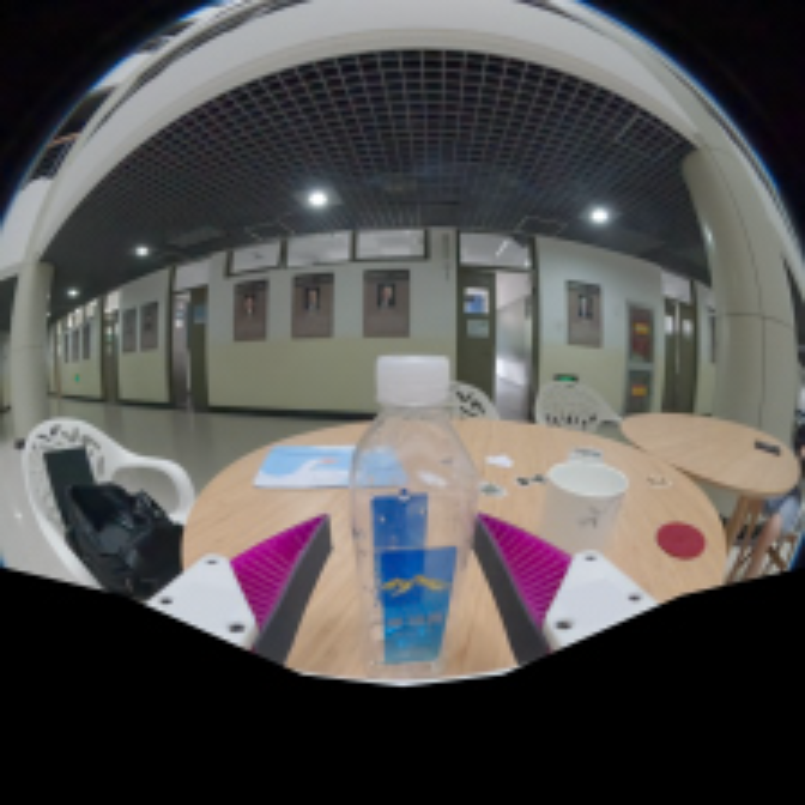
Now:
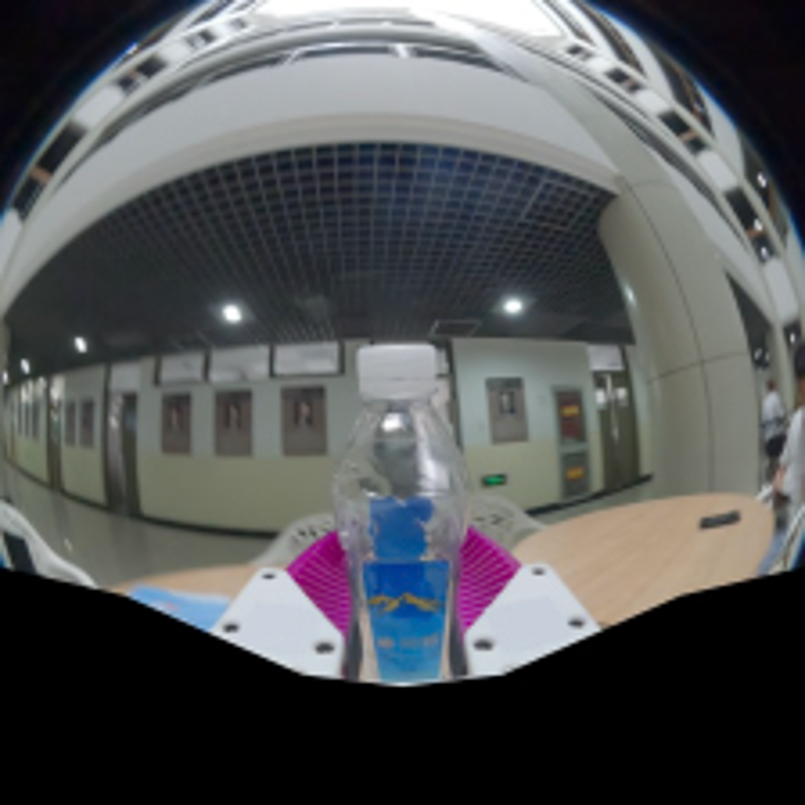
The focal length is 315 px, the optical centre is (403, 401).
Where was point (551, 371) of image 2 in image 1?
[628, 286]
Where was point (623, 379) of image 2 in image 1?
[690, 312]
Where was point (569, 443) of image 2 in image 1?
[637, 360]
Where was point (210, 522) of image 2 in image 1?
[283, 406]
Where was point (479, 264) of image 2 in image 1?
[572, 171]
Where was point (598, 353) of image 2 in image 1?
[670, 281]
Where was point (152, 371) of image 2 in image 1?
[224, 264]
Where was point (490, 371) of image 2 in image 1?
[571, 274]
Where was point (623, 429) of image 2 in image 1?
[684, 362]
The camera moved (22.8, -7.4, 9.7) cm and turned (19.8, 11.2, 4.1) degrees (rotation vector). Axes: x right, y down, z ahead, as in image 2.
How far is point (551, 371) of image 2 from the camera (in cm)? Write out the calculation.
In image 1: (628, 286)
Lens distortion: too large to triangulate
Estimated depth ≈ 464.8 cm
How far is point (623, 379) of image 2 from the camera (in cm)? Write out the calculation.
In image 1: (690, 312)
Lens distortion: too large to triangulate
Estimated depth ≈ 494.0 cm
